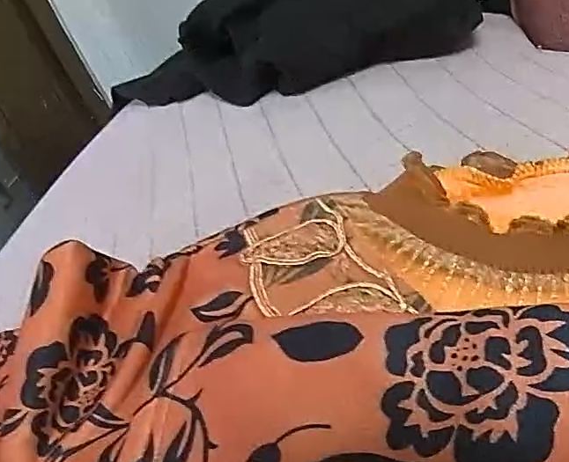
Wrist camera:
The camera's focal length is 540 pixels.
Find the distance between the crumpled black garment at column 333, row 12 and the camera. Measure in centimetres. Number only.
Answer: 42
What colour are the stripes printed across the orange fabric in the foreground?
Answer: It has dark flowers and leaves, not stripes.
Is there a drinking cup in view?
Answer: No, there isn't.
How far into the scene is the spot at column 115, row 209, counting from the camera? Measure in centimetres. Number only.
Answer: 44
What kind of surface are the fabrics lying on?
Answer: A pale surface with thin lines, like a bed sheet.
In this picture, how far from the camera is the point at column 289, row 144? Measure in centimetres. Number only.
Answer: 38
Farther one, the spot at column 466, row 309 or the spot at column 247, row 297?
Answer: spot at column 247, row 297
